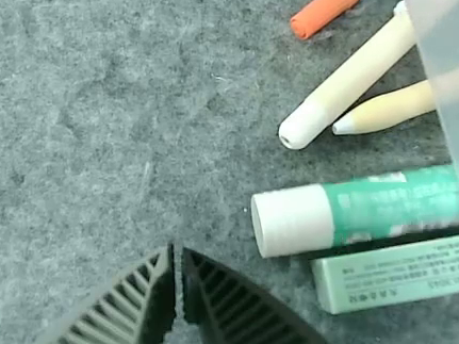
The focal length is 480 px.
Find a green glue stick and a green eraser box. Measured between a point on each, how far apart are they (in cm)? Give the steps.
Green glue stick: at (353, 214), depth ≈ 13.8 cm
Green eraser box: at (399, 274), depth ≈ 13.5 cm
Difference in the image plane ≈ 2.0 cm
Depth difference = 13.8 − 13.5 = 0.3 cm
Total distance = √(difference in the image plane² + depth difference²) = √(2.0² + 0.3²) = 2.0 cm
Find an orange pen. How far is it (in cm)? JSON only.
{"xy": [333, 4], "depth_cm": 16.8}
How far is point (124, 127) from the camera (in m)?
0.17
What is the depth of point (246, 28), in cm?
17.7
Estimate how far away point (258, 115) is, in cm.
16.7
